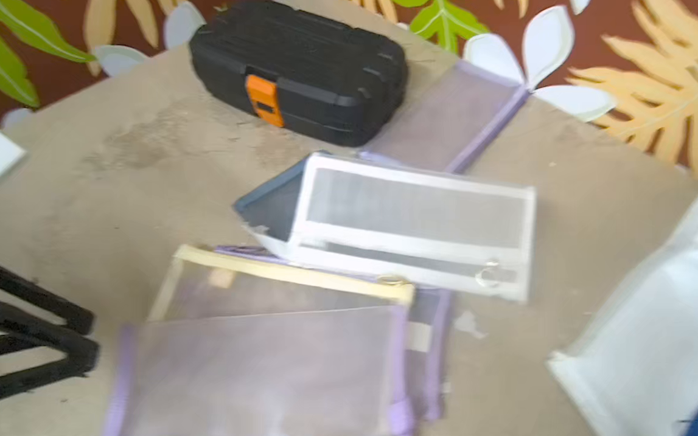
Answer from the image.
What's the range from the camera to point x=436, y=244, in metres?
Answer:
Around 0.364 m.
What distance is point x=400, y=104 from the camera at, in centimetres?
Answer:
52.9 cm or so.
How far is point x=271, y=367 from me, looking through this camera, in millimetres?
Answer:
Approximately 348 mm.
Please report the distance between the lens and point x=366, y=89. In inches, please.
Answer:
18.1 in, roughly.
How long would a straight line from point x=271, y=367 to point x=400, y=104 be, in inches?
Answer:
Close to 13.2 in.
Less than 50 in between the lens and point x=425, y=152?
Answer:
yes
